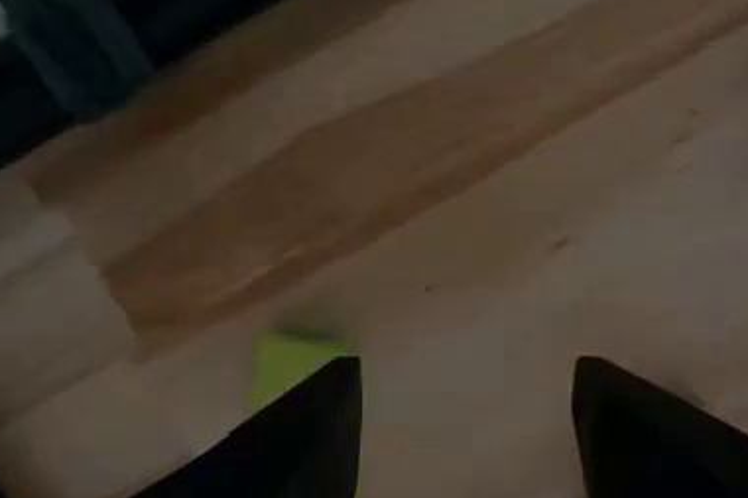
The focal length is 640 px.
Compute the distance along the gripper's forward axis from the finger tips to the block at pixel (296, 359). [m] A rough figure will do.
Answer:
0.06 m.
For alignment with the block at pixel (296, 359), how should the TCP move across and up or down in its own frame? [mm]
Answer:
Left by 43 mm, down by 27 mm.
